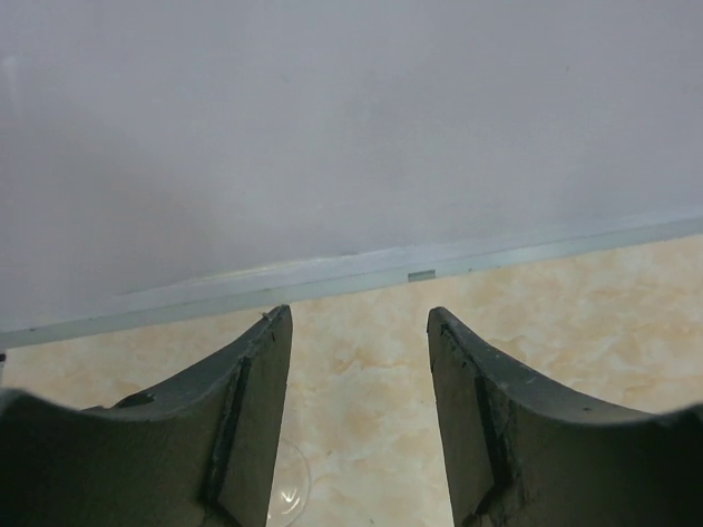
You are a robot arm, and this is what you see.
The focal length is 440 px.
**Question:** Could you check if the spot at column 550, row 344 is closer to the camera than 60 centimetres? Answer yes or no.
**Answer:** yes

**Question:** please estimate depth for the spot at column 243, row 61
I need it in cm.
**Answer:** 21.4

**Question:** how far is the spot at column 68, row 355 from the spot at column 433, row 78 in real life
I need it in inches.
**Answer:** 16.0

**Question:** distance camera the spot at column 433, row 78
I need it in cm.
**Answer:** 23.6

